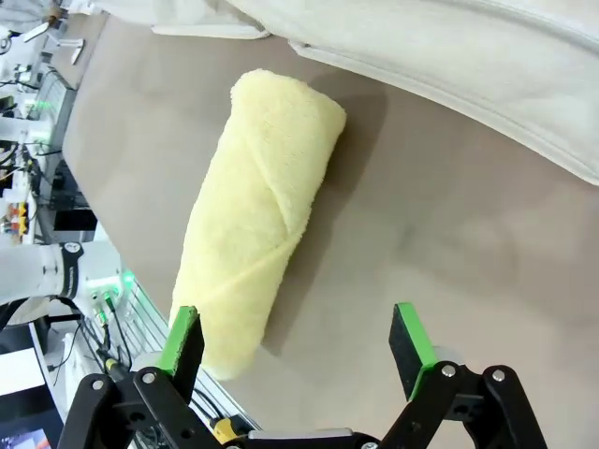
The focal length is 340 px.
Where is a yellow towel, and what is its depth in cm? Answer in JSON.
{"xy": [250, 214], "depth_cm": 21.5}
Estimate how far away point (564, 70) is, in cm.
8.1
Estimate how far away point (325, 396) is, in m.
0.247
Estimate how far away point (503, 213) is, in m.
0.182
